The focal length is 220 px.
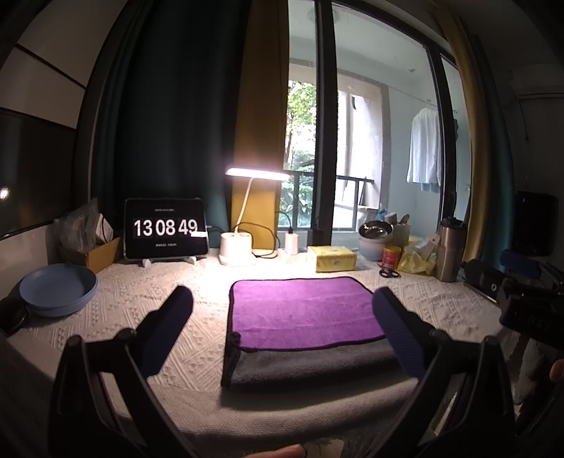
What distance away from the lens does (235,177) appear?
2.024ft

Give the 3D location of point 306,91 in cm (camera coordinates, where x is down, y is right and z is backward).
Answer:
(-164.8, 31.7, -222.0)

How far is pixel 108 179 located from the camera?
20.11 inches

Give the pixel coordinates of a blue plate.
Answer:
[57, 289]

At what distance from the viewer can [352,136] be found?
2.777 m

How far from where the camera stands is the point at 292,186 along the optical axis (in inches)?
95.08

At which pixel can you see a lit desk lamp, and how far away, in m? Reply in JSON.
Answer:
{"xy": [239, 246], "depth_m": 0.619}

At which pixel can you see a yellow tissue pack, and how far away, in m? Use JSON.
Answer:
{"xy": [334, 259], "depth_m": 0.565}

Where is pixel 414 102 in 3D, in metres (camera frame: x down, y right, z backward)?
(-1.628, 1.738, -2.054)

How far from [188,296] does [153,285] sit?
0.384 m

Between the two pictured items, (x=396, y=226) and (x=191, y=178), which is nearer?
(x=191, y=178)

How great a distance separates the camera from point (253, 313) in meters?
0.348

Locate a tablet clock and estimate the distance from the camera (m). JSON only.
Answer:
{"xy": [165, 228], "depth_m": 0.553}

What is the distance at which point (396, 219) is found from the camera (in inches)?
27.44

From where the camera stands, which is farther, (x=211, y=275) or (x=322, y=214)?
(x=322, y=214)

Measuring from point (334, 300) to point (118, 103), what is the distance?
2.762 feet

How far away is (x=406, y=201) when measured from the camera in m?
2.387

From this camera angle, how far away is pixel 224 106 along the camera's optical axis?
0.543 m

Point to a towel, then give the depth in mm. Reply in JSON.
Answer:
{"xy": [300, 310], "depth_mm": 369}

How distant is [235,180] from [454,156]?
1266 millimetres

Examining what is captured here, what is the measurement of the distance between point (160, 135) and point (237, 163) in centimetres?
26.7

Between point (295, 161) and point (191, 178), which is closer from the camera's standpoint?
point (191, 178)
